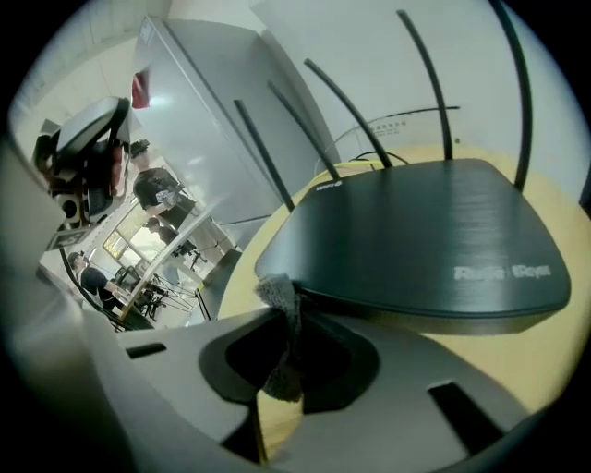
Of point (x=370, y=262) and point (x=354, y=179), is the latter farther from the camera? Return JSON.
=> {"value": true}
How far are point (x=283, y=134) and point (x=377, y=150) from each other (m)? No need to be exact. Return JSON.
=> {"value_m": 0.40}
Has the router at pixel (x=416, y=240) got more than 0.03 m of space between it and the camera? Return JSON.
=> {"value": true}
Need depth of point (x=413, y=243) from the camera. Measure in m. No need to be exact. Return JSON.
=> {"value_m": 0.08}
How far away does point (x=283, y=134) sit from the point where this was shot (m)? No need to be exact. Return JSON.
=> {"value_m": 0.43}
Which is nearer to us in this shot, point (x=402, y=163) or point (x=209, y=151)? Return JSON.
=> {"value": "point (x=402, y=163)"}
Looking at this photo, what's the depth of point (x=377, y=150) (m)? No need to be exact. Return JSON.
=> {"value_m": 0.15}
